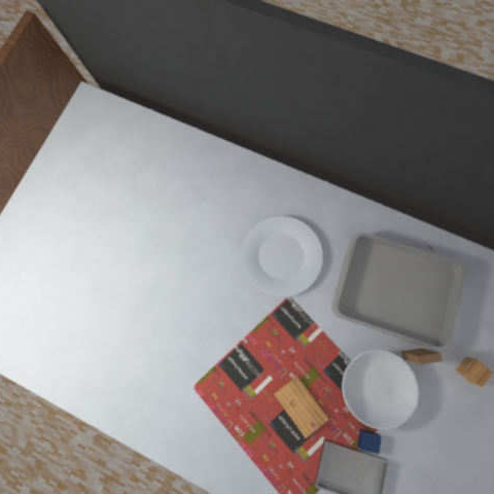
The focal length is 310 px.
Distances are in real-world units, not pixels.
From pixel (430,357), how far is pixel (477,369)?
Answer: 0.108 m
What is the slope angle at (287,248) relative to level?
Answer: 0 deg
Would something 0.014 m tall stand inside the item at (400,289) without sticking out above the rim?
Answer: yes
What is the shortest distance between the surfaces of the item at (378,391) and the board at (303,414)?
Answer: 0.048 m
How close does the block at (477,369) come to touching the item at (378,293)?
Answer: 0.053 m
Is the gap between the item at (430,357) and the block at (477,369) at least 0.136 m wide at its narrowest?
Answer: no
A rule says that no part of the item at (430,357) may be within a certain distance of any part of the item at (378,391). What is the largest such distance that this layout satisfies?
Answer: 0.008 m
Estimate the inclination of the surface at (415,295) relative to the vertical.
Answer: 90 deg
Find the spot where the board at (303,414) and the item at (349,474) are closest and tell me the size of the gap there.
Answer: 0.024 m
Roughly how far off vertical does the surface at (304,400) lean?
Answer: 90 deg
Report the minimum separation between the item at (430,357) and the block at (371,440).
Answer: 0.154 m
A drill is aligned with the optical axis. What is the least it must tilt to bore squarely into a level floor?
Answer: 11 deg
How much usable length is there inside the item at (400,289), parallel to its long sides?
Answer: 0.220 m
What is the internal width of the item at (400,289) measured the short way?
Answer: 0.174 m
